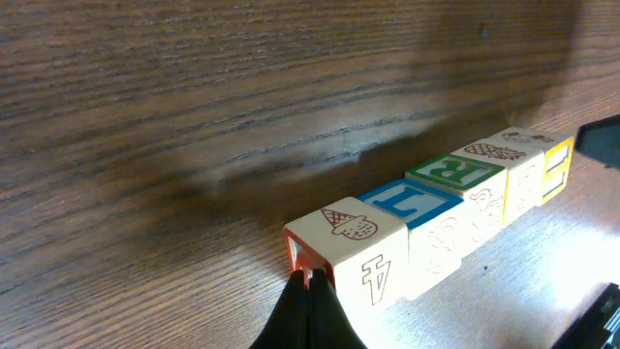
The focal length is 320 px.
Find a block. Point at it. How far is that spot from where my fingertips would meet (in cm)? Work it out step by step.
Where the fingertips would meet: at (307, 286), depth ≈ 9.5 cm
Block: at (470, 178), depth ≈ 12.4 cm
Forward = object depth - fingertip depth = 12.4 - 9.5 = 2.9 cm
Right of the fingertips ≈ 6.4 cm
Down from the fingertips ≈ -3.2 cm
Straight-line distance = sqrt(forward^2 + right^2 + down^2) = sqrt(2.9^2 + 6.4^2 + (-3.2)^2) = 7.7 cm
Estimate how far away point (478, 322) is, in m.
0.227
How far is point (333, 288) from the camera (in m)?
0.089
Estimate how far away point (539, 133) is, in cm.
16.1
